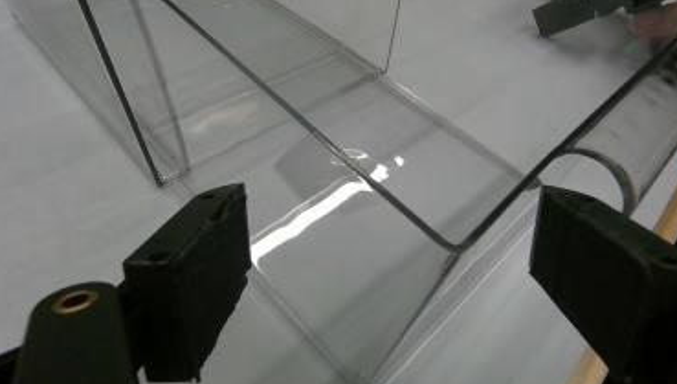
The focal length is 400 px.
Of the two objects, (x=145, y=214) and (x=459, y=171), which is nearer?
(x=145, y=214)

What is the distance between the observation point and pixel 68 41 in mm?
174

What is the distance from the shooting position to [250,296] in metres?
0.156

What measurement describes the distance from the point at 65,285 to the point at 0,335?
0.89 inches

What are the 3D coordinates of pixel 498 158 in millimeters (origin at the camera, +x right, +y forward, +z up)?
(89, 219, 18)

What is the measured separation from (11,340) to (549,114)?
28.9 centimetres

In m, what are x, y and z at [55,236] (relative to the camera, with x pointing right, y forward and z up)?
(-0.116, 0.167, -0.018)

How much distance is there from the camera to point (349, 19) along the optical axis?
0.805 feet

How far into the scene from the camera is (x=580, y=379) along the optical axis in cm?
14.4

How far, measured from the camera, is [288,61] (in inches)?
10.14

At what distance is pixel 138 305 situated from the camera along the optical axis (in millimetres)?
69

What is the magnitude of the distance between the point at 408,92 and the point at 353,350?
16.4 cm

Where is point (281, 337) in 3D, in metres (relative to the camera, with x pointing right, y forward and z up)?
(-0.021, 0.147, -0.053)

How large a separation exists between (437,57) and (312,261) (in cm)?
18.9

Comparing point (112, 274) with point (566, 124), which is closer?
point (112, 274)

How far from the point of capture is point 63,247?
16.4 centimetres

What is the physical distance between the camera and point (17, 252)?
161 millimetres

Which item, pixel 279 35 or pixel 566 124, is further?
pixel 279 35

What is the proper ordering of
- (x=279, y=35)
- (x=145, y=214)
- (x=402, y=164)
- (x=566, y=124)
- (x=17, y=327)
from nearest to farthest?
(x=17, y=327), (x=145, y=214), (x=402, y=164), (x=566, y=124), (x=279, y=35)

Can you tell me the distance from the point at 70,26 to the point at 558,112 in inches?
10.35

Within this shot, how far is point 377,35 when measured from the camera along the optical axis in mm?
243

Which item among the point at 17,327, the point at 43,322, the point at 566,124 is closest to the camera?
the point at 43,322

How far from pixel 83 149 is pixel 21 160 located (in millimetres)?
26
